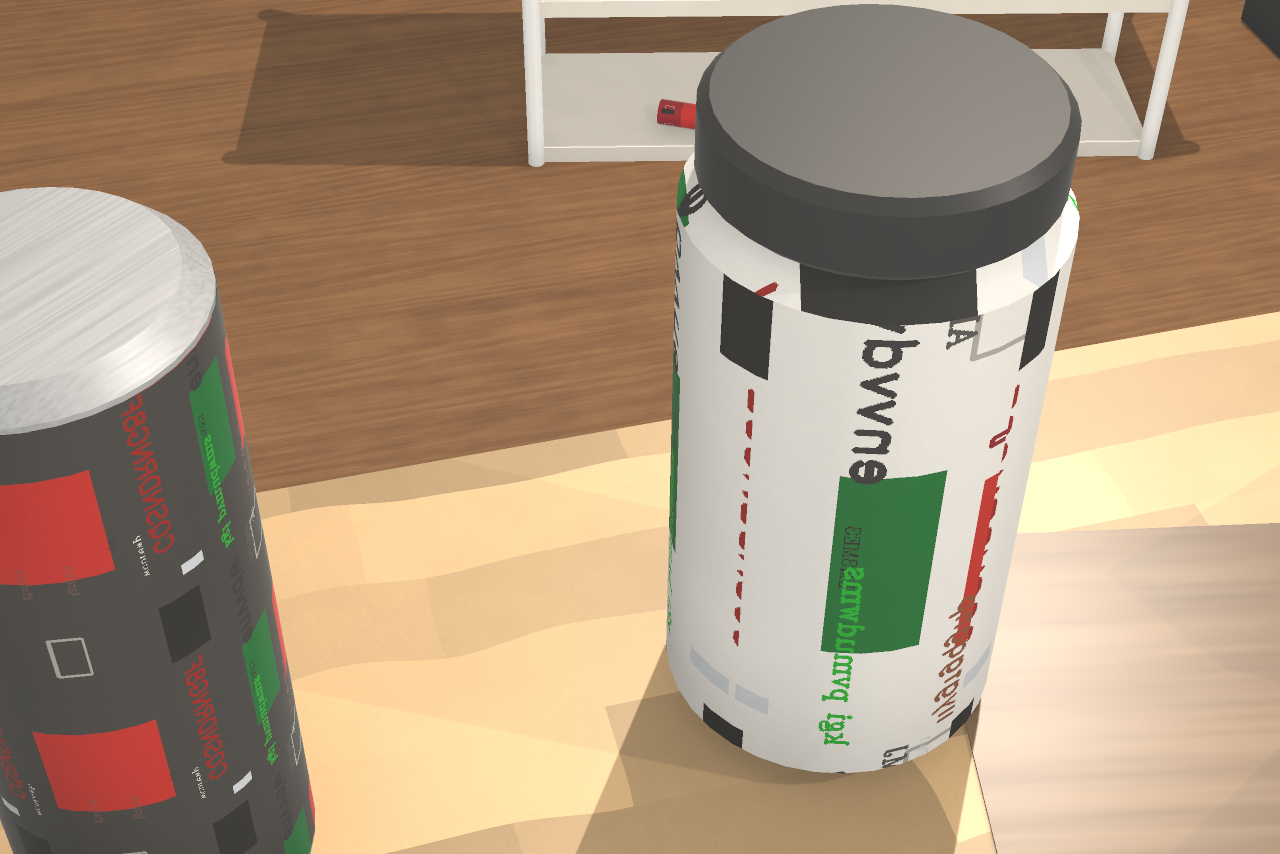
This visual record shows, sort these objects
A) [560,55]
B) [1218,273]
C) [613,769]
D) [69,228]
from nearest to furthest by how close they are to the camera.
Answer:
[69,228] < [613,769] < [1218,273] < [560,55]

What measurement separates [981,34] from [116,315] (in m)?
0.146

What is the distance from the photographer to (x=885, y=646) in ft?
1.069

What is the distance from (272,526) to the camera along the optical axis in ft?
1.335

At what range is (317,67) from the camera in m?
2.014

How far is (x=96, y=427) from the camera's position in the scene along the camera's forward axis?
242mm

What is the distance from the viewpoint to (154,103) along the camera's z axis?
1958 mm

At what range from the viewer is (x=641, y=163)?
1.880 meters

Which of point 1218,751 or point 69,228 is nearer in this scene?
point 69,228

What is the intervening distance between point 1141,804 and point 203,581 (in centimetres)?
18.6

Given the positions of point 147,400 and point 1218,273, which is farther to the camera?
point 1218,273

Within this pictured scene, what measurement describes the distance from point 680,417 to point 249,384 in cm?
134.7

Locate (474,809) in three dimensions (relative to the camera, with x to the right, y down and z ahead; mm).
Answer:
(-32, 73, 351)

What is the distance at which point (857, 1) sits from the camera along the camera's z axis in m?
1.767

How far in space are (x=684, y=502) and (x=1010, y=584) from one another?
99mm

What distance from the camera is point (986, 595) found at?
333mm

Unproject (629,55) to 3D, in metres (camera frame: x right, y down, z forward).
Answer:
(-0.011, -0.405, 2.004)

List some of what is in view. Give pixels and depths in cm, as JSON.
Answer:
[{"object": "jar", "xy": [859, 373], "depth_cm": 28.3}]
